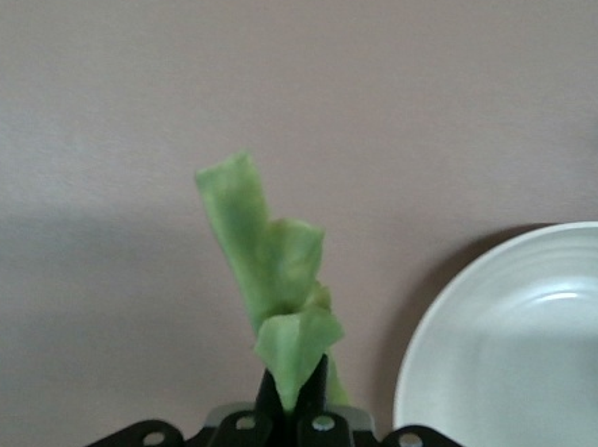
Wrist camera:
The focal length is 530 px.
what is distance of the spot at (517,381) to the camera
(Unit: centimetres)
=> It's roughly 26.9 centimetres from the lens.
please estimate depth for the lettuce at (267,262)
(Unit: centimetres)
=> 14.2 centimetres, roughly.
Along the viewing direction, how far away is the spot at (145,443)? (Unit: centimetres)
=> It's roughly 11.2 centimetres from the lens.
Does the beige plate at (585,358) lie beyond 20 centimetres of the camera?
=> Yes
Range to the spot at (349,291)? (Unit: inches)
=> 11.3 inches, roughly.
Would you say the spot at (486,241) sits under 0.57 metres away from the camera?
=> Yes
